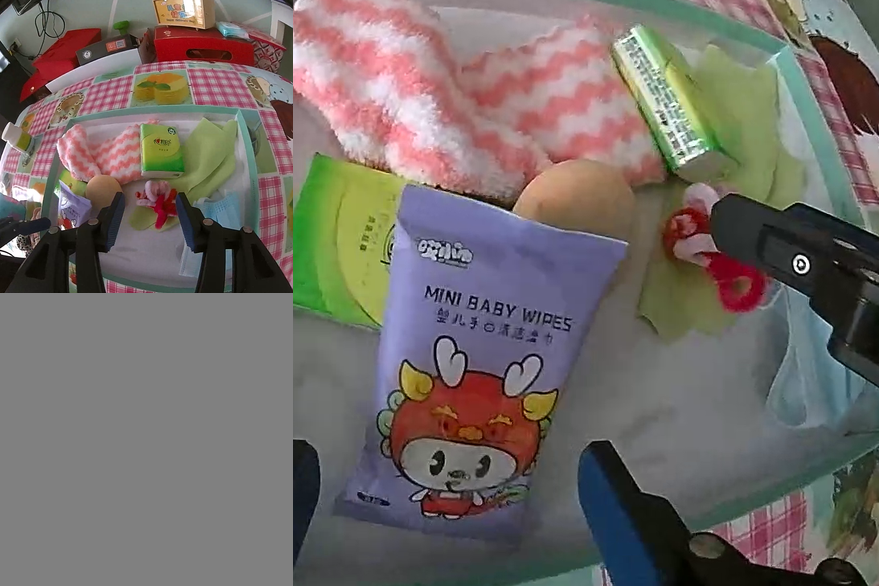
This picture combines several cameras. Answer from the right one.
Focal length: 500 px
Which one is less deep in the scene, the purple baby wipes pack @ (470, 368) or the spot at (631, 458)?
purple baby wipes pack @ (470, 368)

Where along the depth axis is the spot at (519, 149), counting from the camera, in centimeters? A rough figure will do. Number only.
15

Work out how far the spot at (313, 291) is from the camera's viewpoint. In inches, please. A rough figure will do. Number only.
5

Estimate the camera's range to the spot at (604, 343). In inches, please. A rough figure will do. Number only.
7

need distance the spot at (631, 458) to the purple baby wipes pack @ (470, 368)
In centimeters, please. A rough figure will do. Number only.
8

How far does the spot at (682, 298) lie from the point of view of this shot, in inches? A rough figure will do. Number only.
8

